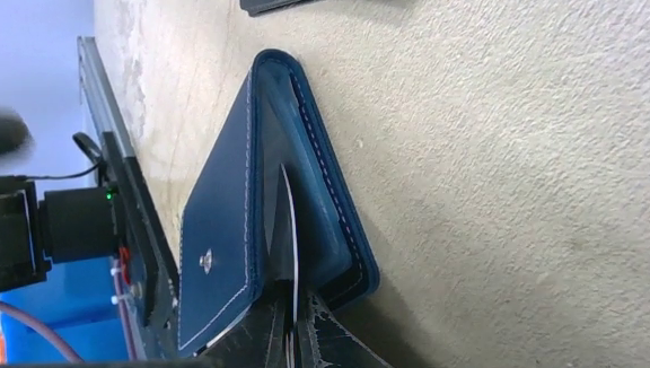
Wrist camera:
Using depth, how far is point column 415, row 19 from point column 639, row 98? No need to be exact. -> Best guess: 5 cm.
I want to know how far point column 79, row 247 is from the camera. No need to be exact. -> It's roughly 39 cm from the lens.
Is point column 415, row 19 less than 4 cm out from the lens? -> no
